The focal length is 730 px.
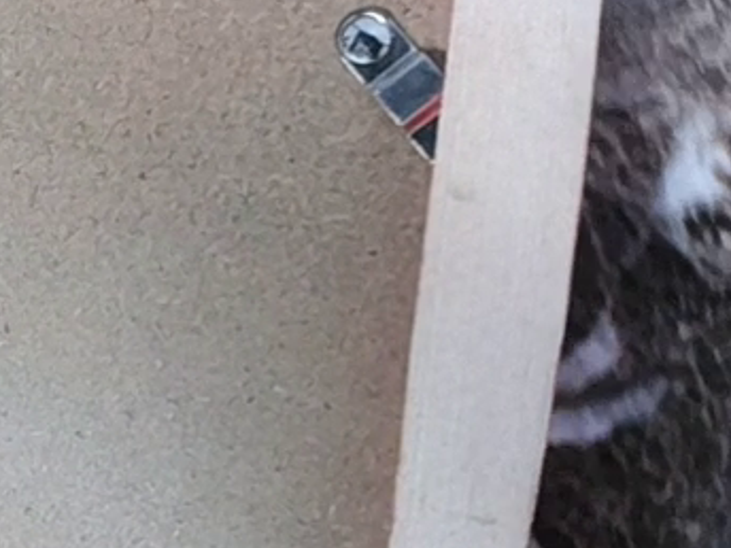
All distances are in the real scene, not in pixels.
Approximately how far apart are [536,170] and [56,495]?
3.20 inches

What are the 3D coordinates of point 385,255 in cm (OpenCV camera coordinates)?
(0.3, -0.2, 9.1)

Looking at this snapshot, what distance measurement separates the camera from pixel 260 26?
9.3cm

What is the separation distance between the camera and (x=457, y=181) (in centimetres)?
7.7

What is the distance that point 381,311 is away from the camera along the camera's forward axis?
0.298 feet

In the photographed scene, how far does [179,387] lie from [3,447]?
33 mm

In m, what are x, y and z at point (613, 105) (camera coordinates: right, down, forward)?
(0.032, -0.023, 0.091)

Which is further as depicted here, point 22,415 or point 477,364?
point 22,415

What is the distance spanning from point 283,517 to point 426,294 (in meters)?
0.038

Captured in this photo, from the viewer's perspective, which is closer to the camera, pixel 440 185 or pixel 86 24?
pixel 440 185

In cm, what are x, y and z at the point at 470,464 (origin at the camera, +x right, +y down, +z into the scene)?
(1.1, 2.1, 7.7)

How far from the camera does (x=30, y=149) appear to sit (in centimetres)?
9.9

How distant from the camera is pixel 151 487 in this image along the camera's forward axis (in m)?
0.096

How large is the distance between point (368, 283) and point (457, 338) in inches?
0.71

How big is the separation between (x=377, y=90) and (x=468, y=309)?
32mm

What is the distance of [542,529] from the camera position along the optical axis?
94 millimetres

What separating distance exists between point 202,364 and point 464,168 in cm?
4.3

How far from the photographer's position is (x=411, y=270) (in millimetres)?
90

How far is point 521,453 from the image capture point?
0.076 m

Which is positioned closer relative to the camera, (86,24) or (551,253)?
(551,253)

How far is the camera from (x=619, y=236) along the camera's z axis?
9.1 centimetres
